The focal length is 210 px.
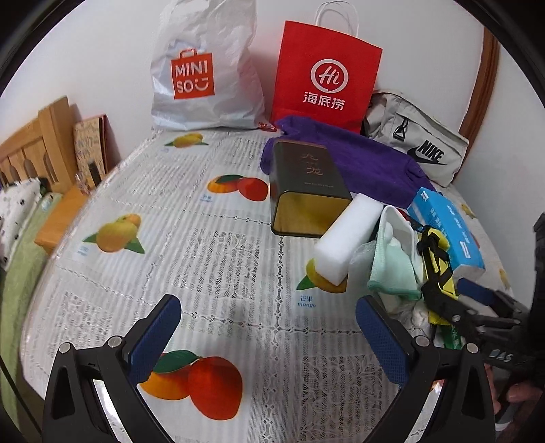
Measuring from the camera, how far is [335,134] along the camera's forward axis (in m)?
0.435

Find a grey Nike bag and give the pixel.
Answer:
(419, 143)

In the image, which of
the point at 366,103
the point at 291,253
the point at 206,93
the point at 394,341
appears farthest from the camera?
the point at 366,103

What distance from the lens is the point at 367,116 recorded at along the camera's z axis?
1.417ft

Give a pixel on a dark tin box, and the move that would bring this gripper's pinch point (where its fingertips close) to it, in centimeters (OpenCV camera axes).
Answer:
(307, 191), offset (3.6, -7.8, 6.2)

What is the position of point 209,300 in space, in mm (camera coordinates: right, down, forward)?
(-53, 56, 173)

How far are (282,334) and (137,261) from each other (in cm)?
15.9

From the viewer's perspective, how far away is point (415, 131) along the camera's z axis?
380 mm

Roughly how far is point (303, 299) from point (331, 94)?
443 mm

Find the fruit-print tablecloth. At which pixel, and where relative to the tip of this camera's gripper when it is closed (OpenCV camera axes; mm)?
(204,259), offset (-64, -12, 70)

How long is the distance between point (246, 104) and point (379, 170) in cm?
31.0

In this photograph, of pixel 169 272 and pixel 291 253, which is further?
pixel 291 253

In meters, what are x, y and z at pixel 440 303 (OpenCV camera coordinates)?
(0.155, 0.060, 0.135)

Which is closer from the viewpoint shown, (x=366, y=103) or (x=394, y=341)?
(x=394, y=341)

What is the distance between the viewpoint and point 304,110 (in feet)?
1.379

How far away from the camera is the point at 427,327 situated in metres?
0.173

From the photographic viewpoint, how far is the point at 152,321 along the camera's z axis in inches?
3.04

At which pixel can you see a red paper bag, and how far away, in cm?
[327,75], 34.7 cm

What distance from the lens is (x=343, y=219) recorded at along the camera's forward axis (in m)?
0.179

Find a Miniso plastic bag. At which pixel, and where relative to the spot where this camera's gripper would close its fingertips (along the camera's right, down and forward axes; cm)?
[204, 68], offset (-11.5, -33.5, 14.1)

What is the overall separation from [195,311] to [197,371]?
0.173 feet

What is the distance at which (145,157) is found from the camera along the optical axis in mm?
310
